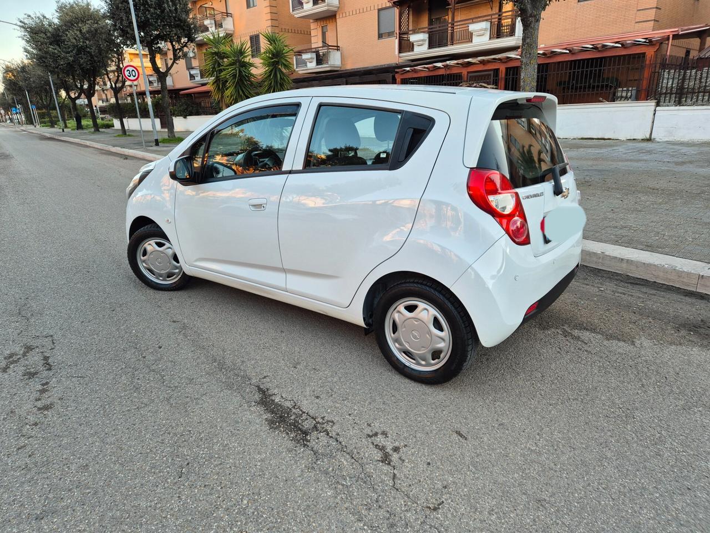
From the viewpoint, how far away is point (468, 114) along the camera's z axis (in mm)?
2504

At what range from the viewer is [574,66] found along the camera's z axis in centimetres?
1842

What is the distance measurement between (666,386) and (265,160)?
9.72 feet

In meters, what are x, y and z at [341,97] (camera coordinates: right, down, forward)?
(-0.09, -1.09, 2.99)

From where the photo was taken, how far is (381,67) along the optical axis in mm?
25234

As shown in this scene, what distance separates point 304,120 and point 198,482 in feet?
7.35

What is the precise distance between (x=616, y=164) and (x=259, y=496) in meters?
10.5

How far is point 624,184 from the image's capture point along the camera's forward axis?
792 centimetres

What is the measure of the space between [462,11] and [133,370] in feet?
81.5

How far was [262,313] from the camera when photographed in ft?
12.7

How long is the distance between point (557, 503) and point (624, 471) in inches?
16.6

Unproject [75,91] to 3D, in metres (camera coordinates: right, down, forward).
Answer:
(-24.86, -15.58, 41.22)

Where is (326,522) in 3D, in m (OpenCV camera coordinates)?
(-0.12, 1.05, 1.91)

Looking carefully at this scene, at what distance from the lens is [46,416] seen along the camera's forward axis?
2.60 meters

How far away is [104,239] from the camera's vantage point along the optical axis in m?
6.22

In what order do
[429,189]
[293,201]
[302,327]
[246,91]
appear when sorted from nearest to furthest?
[429,189] → [293,201] → [302,327] → [246,91]

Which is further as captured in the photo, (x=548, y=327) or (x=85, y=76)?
(x=85, y=76)

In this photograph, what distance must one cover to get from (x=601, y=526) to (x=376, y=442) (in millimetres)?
1020

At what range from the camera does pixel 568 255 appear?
116 inches

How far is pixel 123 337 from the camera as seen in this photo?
3504 millimetres

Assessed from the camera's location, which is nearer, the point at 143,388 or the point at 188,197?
the point at 143,388

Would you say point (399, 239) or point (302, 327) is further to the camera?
point (302, 327)

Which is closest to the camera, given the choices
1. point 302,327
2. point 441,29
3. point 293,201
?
point 293,201
